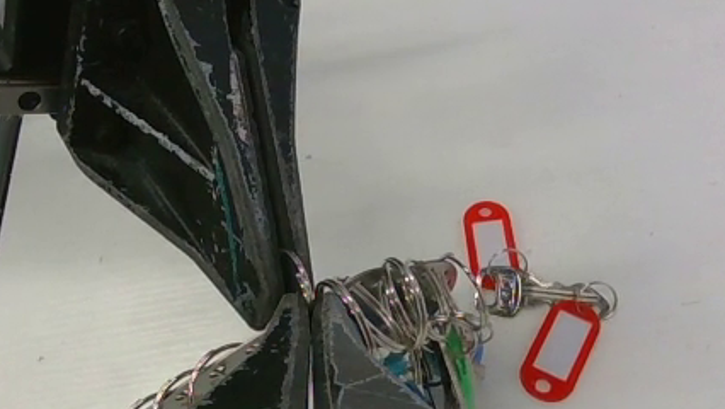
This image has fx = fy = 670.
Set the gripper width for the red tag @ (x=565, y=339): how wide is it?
Approximately 2.1 centimetres
